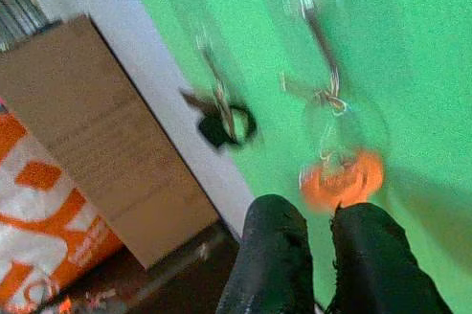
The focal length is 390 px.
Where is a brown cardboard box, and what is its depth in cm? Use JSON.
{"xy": [61, 81], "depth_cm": 56.7}
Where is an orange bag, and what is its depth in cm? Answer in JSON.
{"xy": [46, 235], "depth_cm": 71.6}
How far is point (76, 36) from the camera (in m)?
0.561
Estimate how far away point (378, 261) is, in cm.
7.1
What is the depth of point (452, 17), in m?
0.070
